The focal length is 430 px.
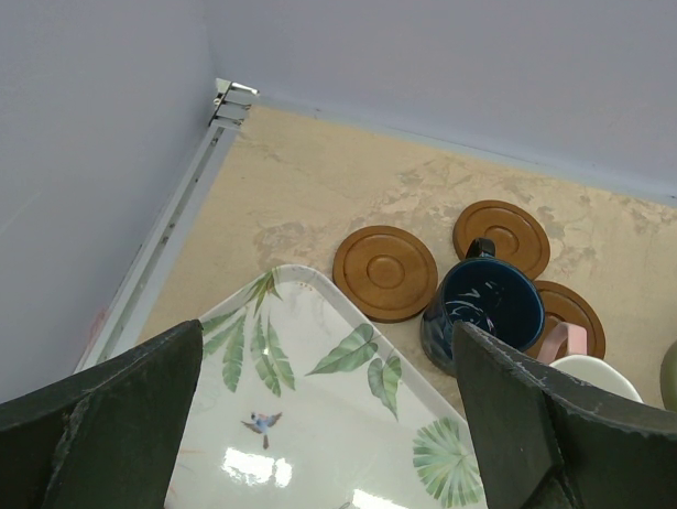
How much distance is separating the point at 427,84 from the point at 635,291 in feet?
1.119

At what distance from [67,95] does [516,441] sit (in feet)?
1.258

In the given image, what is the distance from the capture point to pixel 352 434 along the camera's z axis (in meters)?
0.364

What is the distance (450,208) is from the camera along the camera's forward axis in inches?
19.85

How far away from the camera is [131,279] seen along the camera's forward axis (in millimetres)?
447

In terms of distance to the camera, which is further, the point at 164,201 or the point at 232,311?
the point at 164,201

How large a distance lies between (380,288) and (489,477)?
325 mm

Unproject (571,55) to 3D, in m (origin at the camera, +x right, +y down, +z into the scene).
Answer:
(0.251, -0.214, 0.454)

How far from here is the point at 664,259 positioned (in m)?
0.496

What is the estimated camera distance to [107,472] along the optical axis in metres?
0.090

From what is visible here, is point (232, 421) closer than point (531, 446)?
No

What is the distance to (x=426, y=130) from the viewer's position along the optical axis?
0.571 meters

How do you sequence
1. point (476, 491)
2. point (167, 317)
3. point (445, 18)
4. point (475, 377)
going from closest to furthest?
point (475, 377) → point (476, 491) → point (167, 317) → point (445, 18)

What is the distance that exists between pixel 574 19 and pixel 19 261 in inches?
21.32

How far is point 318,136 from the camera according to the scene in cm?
54.4

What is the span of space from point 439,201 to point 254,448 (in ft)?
1.091

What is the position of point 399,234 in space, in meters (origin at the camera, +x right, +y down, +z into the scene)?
(0.066, -0.022, 0.467)

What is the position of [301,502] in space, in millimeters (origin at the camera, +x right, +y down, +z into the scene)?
(-29, 196, 334)

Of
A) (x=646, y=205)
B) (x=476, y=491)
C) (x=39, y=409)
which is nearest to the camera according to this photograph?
(x=39, y=409)

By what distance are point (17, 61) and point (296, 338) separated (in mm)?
291

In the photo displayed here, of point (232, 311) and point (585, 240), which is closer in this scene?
point (232, 311)

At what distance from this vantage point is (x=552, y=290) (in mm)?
449

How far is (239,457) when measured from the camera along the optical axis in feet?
1.139
